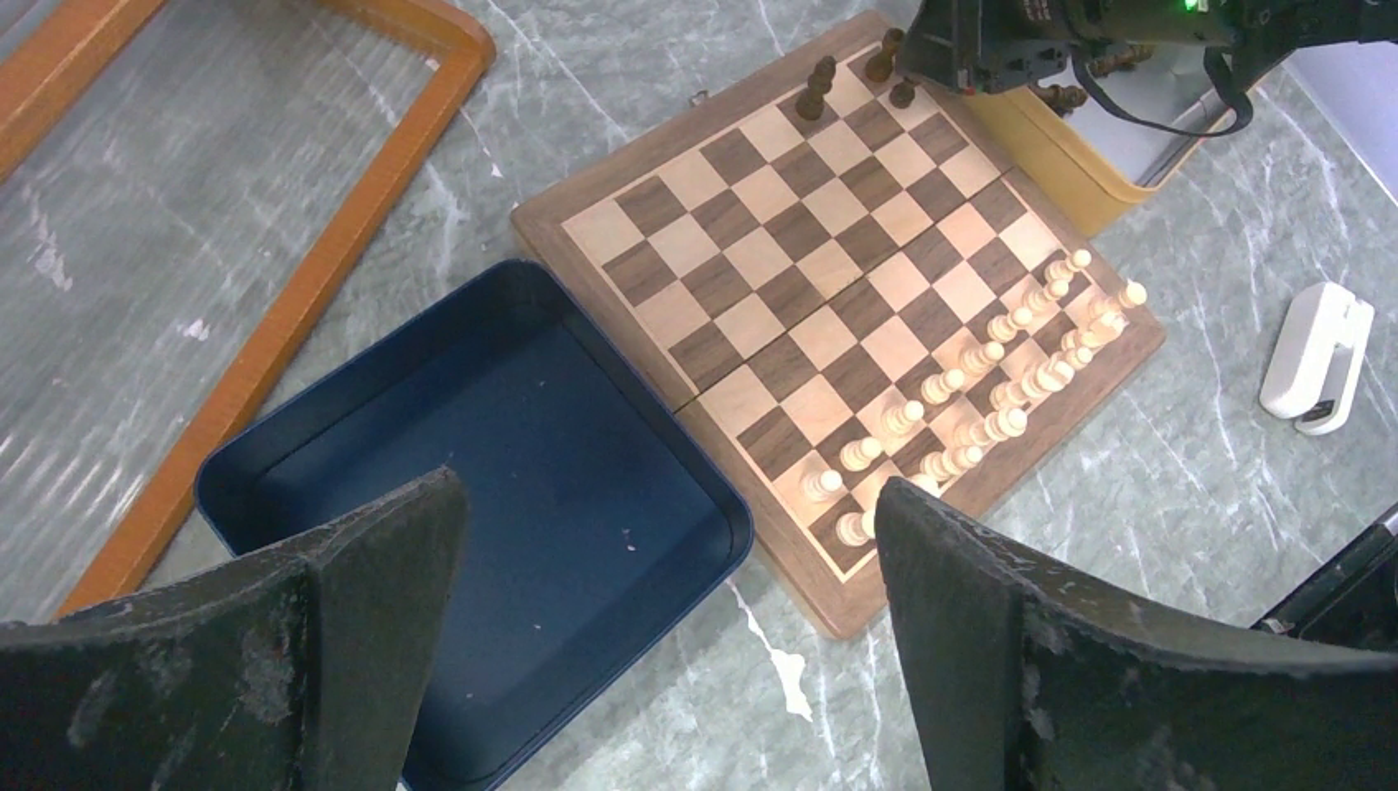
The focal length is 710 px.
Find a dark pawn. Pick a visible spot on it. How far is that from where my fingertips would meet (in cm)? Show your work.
Where the fingertips would meet: pixel (667, 483), depth: about 14.9 cm
Dark pawn: pixel (823, 78), depth: about 41.2 cm
Ahead = object depth - fingertip depth = 41.2 - 14.9 = 26.3 cm
Right of the fingertips: about 8.0 cm
Down from the fingertips: about -20.5 cm
Distance = sqrt(ahead^2 + right^2 + down^2) = sqrt(26.3^2 + 8.0^2 + (-20.5)^2) = 34.3 cm
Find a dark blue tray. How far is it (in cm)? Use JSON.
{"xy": [497, 394], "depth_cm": 38.2}
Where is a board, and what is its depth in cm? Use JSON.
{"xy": [793, 256], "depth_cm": 41.0}
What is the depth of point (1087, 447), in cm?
43.7
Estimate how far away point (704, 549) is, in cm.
37.5
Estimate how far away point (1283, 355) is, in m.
0.47
